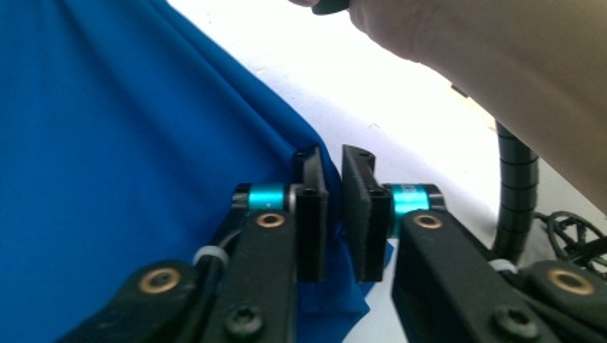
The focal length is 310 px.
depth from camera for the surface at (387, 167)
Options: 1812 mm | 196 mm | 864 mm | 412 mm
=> 196 mm
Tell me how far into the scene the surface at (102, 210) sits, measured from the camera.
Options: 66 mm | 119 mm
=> 119 mm
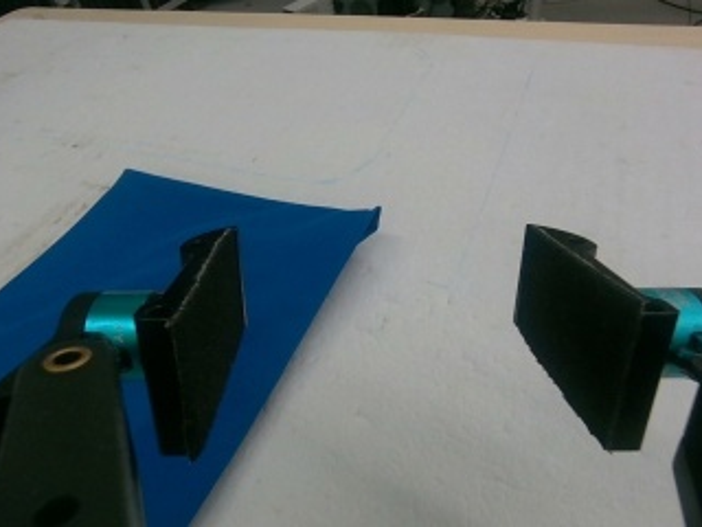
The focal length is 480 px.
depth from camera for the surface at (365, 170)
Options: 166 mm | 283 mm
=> 283 mm
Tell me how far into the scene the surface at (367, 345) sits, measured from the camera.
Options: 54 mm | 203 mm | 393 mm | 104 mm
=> 203 mm
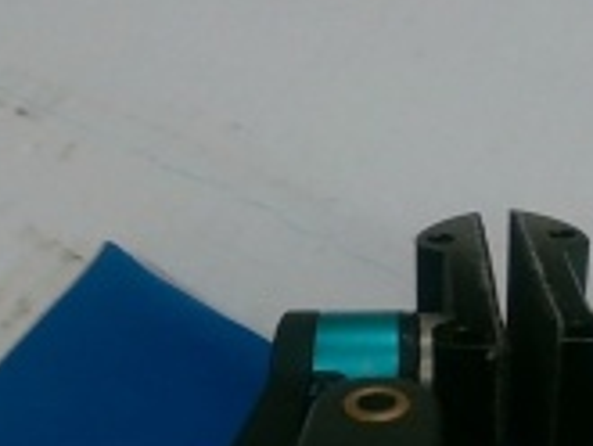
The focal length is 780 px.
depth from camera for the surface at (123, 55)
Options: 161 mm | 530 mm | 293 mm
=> 293 mm
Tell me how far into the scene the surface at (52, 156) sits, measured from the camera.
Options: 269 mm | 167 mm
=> 269 mm
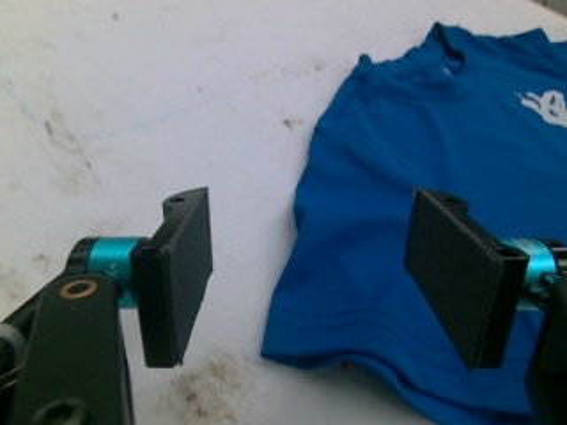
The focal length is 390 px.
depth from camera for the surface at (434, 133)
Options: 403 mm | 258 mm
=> 258 mm
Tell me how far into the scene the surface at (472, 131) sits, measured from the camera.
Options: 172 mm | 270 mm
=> 270 mm
